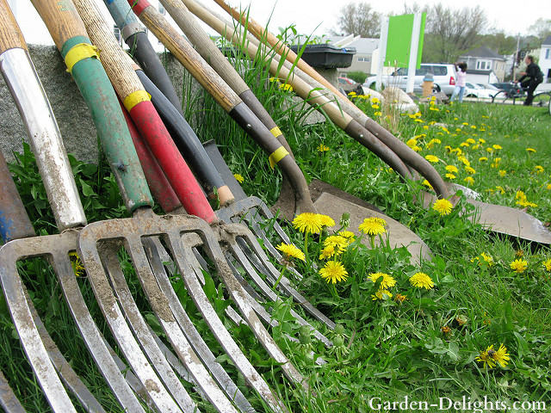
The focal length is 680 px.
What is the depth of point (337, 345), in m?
0.876
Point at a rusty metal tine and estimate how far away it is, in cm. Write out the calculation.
Location: (234, 292)
Opposite edges: (170, 231), (303, 385)
Span in pixels = √((303 − 170)² + (385 − 231)²) = 203 px
Real span ≈ 24.9 cm
Depth = focal length × real span / span in pixels = 680 × 24.9 / 203 = 83.4 cm
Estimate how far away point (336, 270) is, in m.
0.948
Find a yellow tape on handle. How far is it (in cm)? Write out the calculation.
Location: (80, 54)
Opposite edges: (65, 62), (96, 47)
Span in pixels = √((96 − 65)² + (62 − 47)²) = 34 px
Real span ≈ 4.5 cm
Depth = focal length × real span / span in pixels = 680 × 4.5 / 34 = 90.0 cm
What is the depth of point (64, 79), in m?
1.047
